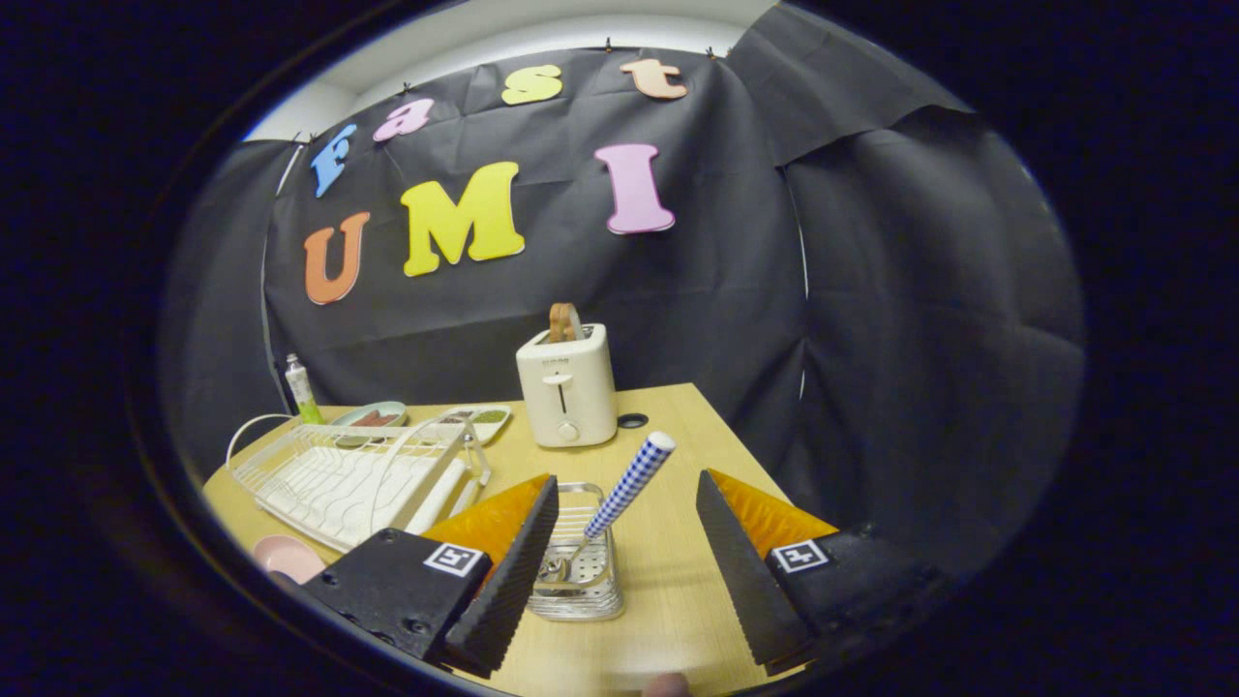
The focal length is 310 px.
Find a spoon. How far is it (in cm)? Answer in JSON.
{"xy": [619, 503], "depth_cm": 13.5}
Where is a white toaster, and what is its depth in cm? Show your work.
Location: (566, 385)
Edges: (524, 394), (613, 380)
Span in pixels = √((613 − 524)² + (394 − 380)²) = 90 px
Actual span ≈ 12.3 cm
Distance = focal length × actual span ÷ span in pixels = 310 × 12.3 ÷ 90 = 42.4 cm
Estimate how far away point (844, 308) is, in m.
0.582
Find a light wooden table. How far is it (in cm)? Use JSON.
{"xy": [678, 581], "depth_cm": 16.8}
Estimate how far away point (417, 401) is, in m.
0.699
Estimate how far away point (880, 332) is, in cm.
48.6
